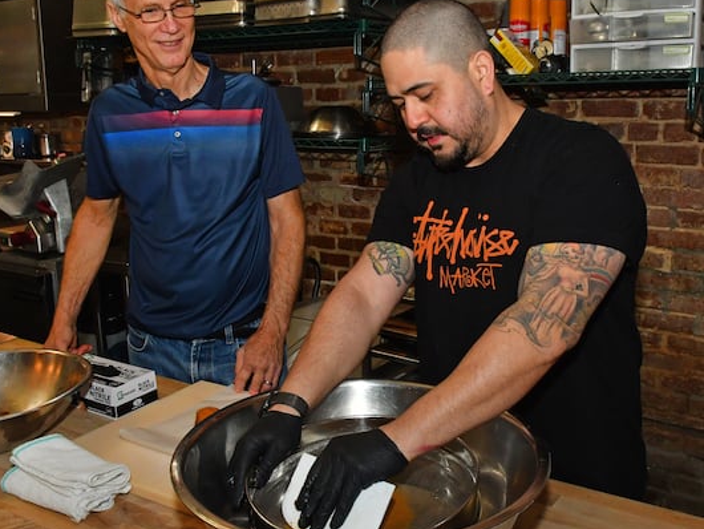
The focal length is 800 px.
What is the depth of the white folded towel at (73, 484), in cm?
130.1
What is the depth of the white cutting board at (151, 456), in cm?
147.7
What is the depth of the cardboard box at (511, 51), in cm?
251.0
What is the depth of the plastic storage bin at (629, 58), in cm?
237.1
